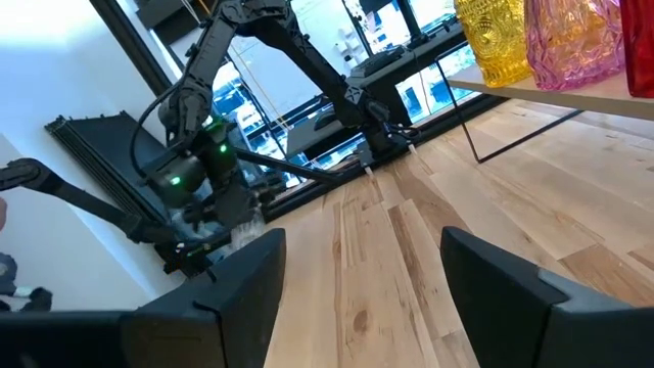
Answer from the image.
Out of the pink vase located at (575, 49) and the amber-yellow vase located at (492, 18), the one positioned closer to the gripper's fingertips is the pink vase.
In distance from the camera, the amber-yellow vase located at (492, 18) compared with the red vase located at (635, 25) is farther.
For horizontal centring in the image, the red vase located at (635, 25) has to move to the left.
